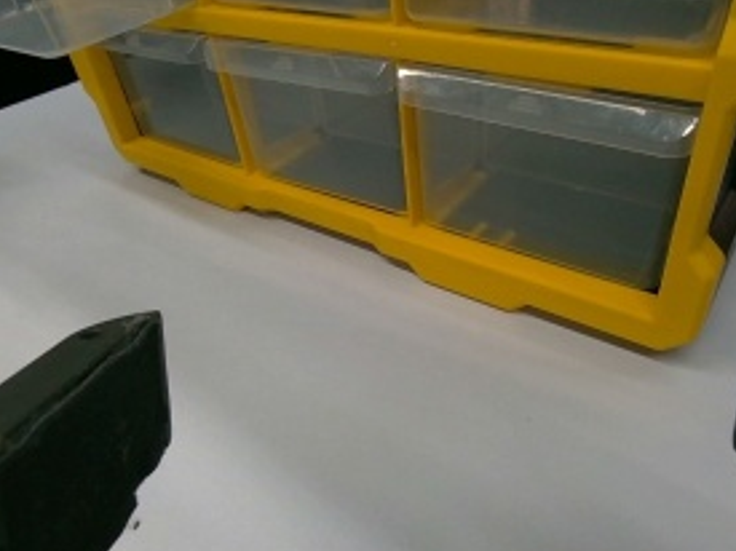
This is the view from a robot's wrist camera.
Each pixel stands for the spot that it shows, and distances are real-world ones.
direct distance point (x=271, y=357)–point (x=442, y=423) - 86 millimetres
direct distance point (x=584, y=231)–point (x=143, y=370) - 198 millimetres
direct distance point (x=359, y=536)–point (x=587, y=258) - 144 millimetres
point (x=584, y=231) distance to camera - 237 millimetres
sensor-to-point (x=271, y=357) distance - 265 millimetres
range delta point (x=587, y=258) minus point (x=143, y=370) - 159 millimetres
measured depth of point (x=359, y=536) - 193 millimetres
